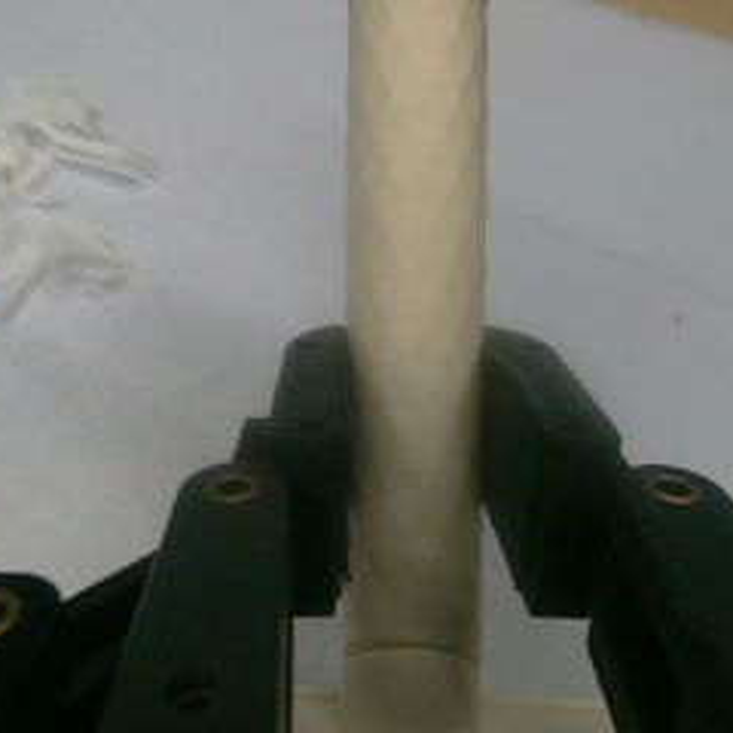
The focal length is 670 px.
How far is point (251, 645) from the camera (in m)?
0.053
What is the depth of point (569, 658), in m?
0.142
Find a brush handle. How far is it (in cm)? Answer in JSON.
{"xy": [416, 230], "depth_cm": 9.4}
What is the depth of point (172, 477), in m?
0.162
